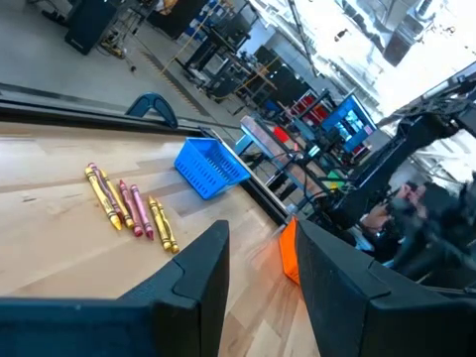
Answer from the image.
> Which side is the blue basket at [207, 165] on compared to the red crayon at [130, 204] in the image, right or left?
right
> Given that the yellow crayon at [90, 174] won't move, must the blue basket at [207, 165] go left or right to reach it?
left
